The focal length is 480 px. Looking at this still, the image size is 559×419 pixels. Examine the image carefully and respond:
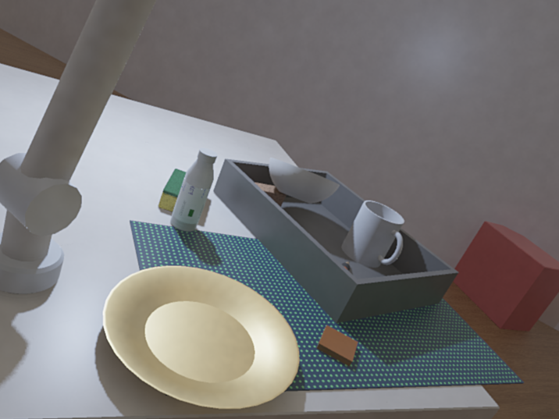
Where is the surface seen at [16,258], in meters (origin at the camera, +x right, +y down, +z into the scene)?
(-0.290, 0.054, 0.529)

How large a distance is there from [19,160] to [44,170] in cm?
4.1

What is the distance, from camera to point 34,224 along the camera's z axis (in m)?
0.499

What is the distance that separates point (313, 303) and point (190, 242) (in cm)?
21.9

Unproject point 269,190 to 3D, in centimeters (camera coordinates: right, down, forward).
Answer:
(-2.0, -3.8, 97.5)

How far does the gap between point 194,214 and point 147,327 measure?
26.2cm

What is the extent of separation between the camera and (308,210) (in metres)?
1.085

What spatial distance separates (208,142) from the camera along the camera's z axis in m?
1.251

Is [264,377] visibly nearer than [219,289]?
Yes

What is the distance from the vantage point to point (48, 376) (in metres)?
0.457

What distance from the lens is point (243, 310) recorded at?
0.647 metres

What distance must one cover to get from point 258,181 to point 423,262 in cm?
37.7

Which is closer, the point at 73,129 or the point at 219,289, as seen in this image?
the point at 73,129

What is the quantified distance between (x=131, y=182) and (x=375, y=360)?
528mm

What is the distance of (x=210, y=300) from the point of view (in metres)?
0.644

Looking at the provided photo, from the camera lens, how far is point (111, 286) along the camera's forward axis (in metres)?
0.605

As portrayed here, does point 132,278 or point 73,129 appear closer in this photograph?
point 73,129

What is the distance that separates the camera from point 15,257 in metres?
0.529

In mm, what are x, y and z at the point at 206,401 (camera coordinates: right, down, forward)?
(-72, 190, 472)

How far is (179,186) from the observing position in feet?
2.813

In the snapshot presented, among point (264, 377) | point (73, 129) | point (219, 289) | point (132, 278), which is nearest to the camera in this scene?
point (73, 129)

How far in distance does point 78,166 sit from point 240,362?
19.64 inches

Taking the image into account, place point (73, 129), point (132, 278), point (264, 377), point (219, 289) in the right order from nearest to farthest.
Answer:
point (73, 129) → point (264, 377) → point (132, 278) → point (219, 289)
